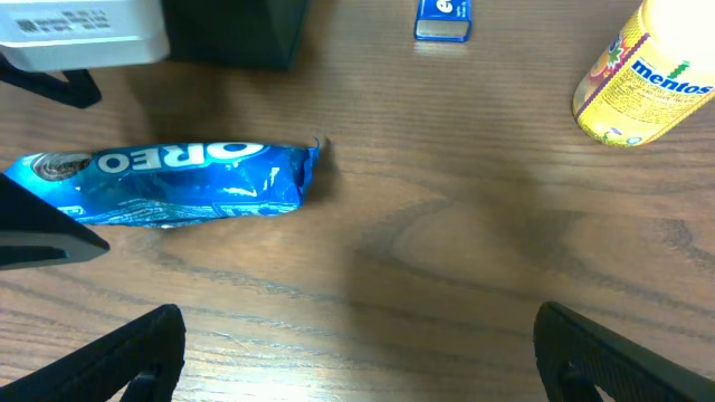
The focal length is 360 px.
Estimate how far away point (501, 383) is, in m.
0.180
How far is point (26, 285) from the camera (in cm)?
21.1
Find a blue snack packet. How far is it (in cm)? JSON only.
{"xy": [168, 184], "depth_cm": 18.3}
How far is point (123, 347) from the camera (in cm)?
7.4
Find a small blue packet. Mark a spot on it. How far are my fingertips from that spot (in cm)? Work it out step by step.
Where the fingertips would meet: at (353, 332), depth ≈ 9.5 cm
Small blue packet: at (442, 24), depth ≈ 25.1 cm
Forward = object depth - fingertip depth = 25.1 - 9.5 = 15.6 cm
Right of the fingertips ≈ 6.2 cm
Down from the fingertips ≈ -15.7 cm
Total distance = sqrt(forward^2 + right^2 + down^2) = sqrt(15.6^2 + 6.2^2 + (-15.7)^2) = 23.0 cm
